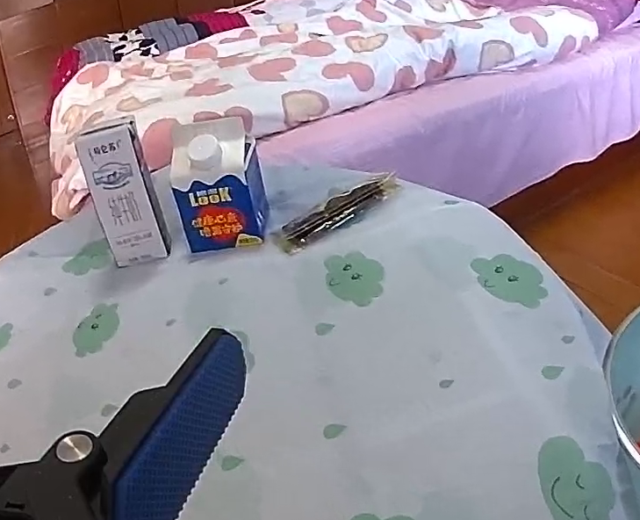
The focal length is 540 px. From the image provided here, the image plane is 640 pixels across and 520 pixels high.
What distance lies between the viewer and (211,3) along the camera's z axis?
3.225 m

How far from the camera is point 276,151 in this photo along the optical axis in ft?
3.523

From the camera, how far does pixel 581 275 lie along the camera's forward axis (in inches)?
49.76

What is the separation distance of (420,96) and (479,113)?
14.9 cm

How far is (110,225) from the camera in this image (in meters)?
0.474

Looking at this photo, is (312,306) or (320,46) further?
(320,46)

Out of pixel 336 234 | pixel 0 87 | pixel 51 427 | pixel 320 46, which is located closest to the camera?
pixel 51 427

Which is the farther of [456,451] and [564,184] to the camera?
[564,184]

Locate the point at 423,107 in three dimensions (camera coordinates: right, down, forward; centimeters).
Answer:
(23.1, -34.7, 118.5)

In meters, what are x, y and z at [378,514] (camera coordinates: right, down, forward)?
(0.022, 0.125, 0.245)

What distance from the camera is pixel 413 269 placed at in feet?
1.333

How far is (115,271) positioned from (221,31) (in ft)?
4.990

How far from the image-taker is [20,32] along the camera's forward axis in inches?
108.48

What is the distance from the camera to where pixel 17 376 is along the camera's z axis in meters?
0.380

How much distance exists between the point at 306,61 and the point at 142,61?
0.539 metres

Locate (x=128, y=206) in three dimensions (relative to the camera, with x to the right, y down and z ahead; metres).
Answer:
(-0.175, -0.042, 0.469)

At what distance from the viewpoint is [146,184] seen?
1.520ft

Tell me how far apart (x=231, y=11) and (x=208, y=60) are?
97.0 centimetres

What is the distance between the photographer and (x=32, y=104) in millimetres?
2990

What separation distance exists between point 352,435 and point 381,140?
0.911 m

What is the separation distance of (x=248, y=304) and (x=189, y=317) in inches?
1.93

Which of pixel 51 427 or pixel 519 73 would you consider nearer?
pixel 51 427

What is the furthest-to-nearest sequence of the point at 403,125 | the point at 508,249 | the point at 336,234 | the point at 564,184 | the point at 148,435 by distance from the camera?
the point at 564,184 → the point at 403,125 → the point at 336,234 → the point at 508,249 → the point at 148,435
